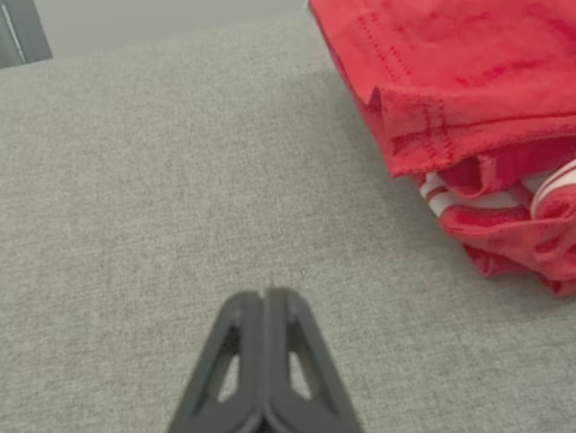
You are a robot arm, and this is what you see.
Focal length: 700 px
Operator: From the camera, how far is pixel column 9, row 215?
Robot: 0.282 metres
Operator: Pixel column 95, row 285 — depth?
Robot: 0.243 metres
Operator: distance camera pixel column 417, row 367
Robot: 0.206 metres
